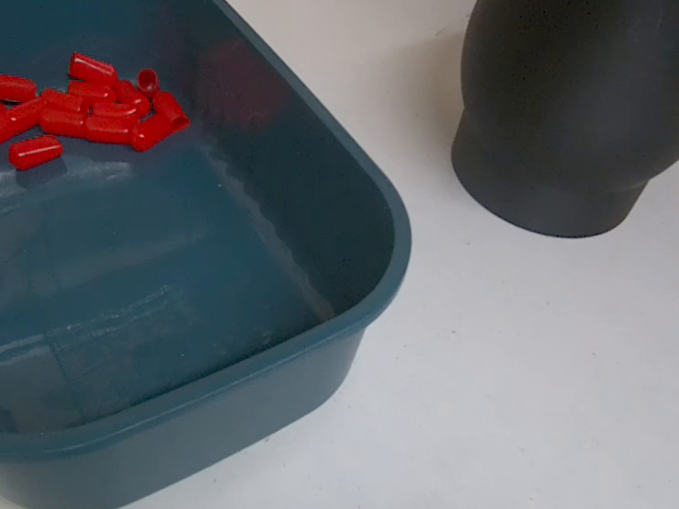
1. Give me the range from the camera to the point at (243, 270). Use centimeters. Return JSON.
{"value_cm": 27.0}
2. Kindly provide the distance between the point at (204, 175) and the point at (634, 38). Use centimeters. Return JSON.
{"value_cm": 19.1}
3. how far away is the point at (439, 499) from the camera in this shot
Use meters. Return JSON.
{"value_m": 0.211}
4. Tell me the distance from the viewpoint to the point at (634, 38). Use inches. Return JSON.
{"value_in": 10.0}
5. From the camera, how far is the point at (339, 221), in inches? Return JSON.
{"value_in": 9.5}
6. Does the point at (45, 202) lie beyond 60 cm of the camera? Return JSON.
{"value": false}
